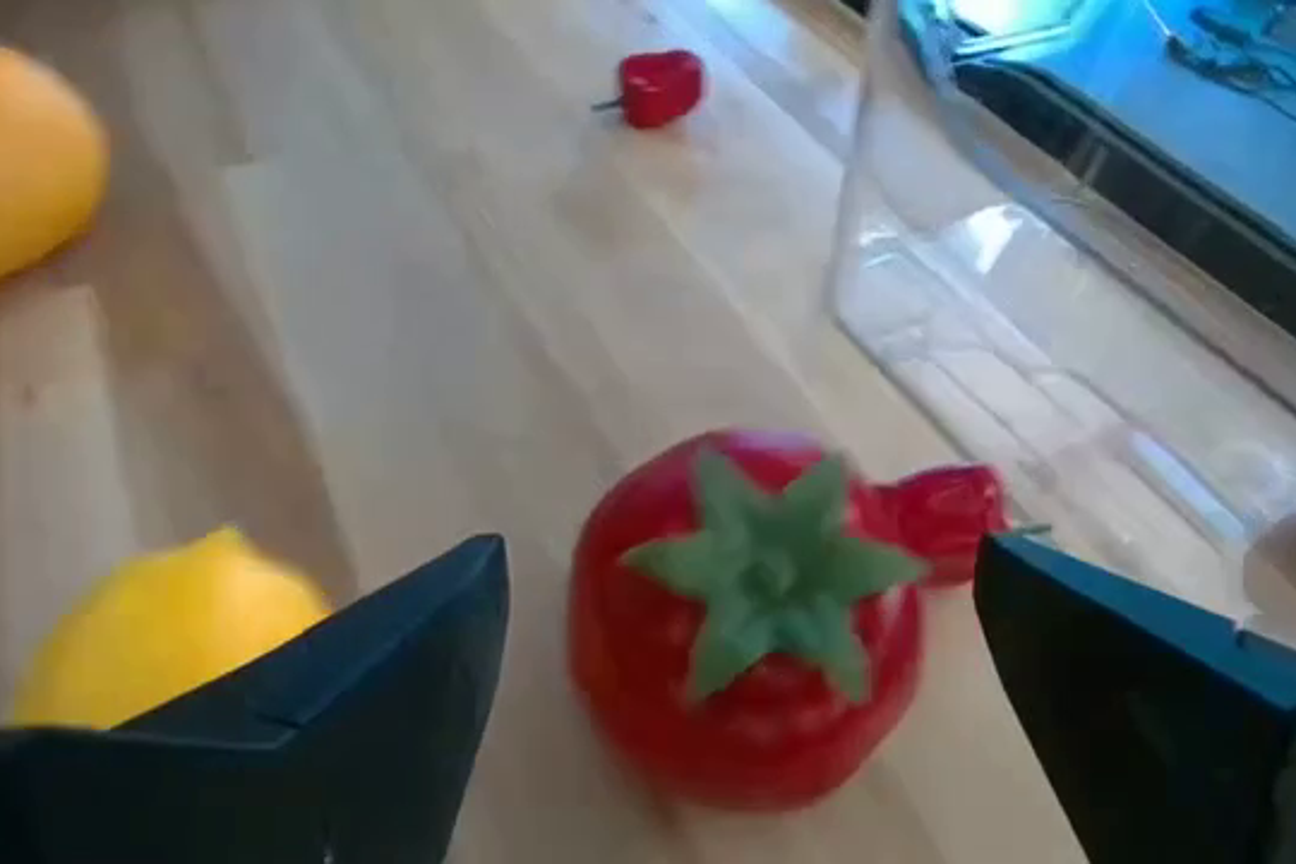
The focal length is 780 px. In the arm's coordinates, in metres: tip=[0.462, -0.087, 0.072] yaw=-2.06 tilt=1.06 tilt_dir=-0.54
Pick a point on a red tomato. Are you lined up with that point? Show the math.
Red tomato: pixel (754, 747)
Going straight down, the gripper lands at: (739, 630)
Offset right in the image: about 0.004 m
Offset up in the image: about -0.014 m
Image right, in the arm's axes = (cos(yaw), sin(yaw)) = (cos(-2.06), sin(-2.06)) = (-0.470, -0.883)
Image up, in the arm's axes = (-sin(yaw), cos(yaw)) = (0.883, -0.470)
Move = offset right * image right + offset up * image up = 0.004 * (-0.470, -0.883) + (-0.014) * (0.883, -0.470) = (-0.014, 0.003) m
Target = tip + move = (0.462, -0.087) + (-0.014, 0.003) = (0.448, -0.084) m
Distance to move = sqrt((-0.014)^2 + 0.003^2) = 0.014 m
Lined up (within 0.02 m)? 0.014 < 0.02, so yes
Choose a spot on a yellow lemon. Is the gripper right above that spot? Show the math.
Yellow lemon: pixel (195, 608)
Going straight down, the gripper lands at: (739, 630)
Offset right in the image: about -0.093 m
Offset up in the image: about 0.008 m
Image right, in the arm's axes = (cos(yaw), sin(yaw)) = (cos(-2.06), sin(-2.06)) = (-0.470, -0.883)
Image up, in the arm's axes = (-sin(yaw), cos(yaw)) = (0.883, -0.470)
Move = offset right * image right + offset up * image up = -0.093 * (-0.470, -0.883) + 0.008 * (0.883, -0.470) = (0.051, 0.078) m
Target = tip + move = (0.462, -0.087) + (0.051, 0.078) = (0.513, -0.009) m
Distance to move = sqrt(0.051^2 + 0.078^2) = 0.093 m
Lined up (within 0.02 m)? 0.093 >= 0.02, so no
